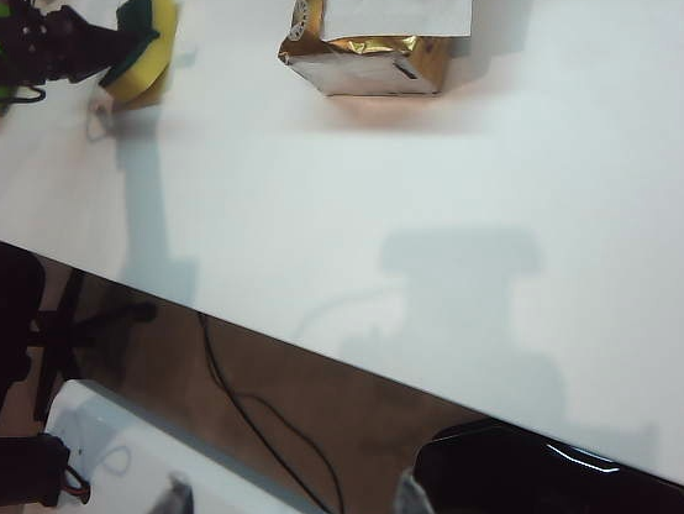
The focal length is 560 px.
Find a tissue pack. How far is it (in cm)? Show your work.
Position in the image: (358, 64)
Endpoints: (293, 19), (446, 67)
Apparent span = √((446 − 293)² + (67 − 19)²) = 160 px
Physical span ≈ 9.9 cm
Depth = focal length × physical span / apparent span = 560 × 9.9 / 160 = 34.6 cm
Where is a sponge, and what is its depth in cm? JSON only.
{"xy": [147, 15], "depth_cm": 53.8}
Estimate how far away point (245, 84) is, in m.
0.470
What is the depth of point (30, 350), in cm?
216.1
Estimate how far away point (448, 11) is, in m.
0.303
